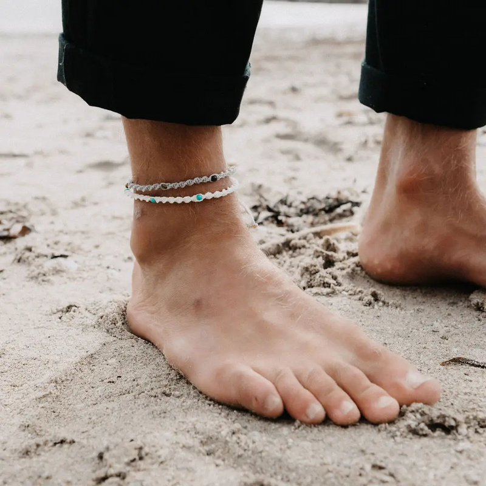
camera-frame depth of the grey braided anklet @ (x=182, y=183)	0.64 m
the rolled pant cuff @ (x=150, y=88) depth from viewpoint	0.57 m
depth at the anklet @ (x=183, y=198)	0.64 m
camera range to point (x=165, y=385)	0.60 m
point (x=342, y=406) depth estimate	0.56 m
